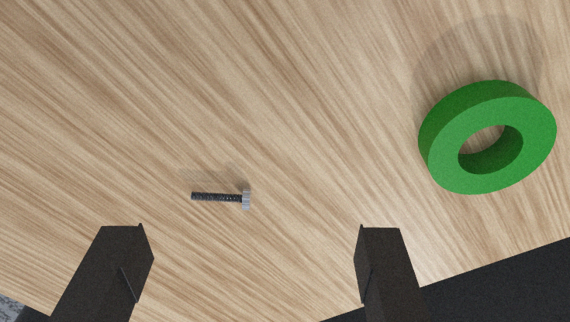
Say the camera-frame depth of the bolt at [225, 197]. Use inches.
8.5 in
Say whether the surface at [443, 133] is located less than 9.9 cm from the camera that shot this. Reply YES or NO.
NO
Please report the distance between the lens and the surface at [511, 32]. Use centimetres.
15.9 cm
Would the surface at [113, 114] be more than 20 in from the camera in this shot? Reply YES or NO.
NO
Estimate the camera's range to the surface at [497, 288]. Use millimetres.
555 mm
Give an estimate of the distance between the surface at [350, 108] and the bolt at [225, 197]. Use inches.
3.7 in
